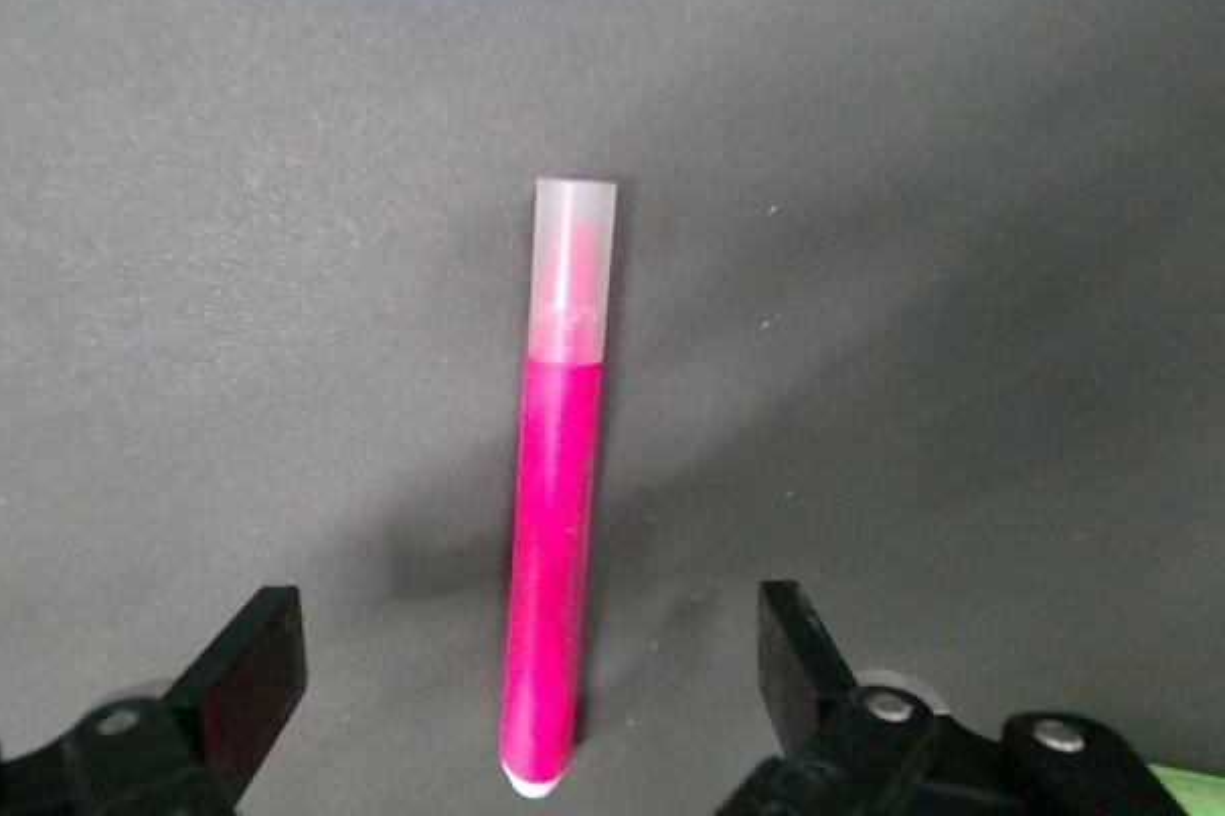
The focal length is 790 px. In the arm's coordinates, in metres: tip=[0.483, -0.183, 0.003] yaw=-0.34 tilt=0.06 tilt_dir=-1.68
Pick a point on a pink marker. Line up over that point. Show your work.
Pink marker: at (559, 553)
Spot straight below the gripper: (534, 633)
Gap right in the image ≈ 0.005 m
Gap up in the image ≈ 0.018 m
Image right, in the arm's axes = (cos(yaw), sin(yaw)) = (cos(-0.34), sin(-0.34)) = (0.943, -0.333)
Image up, in the arm's axes = (-sin(yaw), cos(yaw)) = (0.333, 0.943)
Move = gap right * image right + gap up * image up = 0.005 * (0.943, -0.333) + 0.018 * (0.333, 0.943) = (0.011, 0.015) m
Target = tip + move = (0.483, -0.183) + (0.011, 0.015) = (0.494, -0.168) m
Length of the move = sqrt(0.011^2 + 0.015^2) = 0.019 m
Lined up before moving (within 0.02 m)? 0.019 < 0.02, so yes
